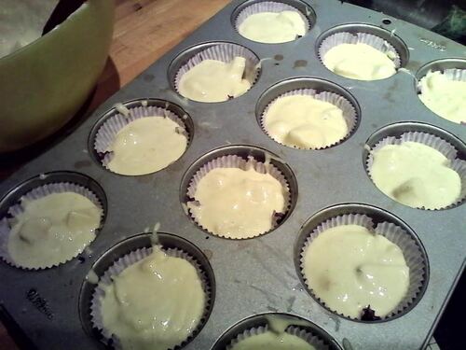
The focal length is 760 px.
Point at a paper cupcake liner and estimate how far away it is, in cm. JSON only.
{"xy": [391, 236], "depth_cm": 42.1}
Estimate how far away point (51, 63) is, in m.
0.389
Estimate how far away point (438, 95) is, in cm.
49.0
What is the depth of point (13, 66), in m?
0.374
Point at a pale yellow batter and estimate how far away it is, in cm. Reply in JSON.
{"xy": [356, 271], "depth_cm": 40.5}
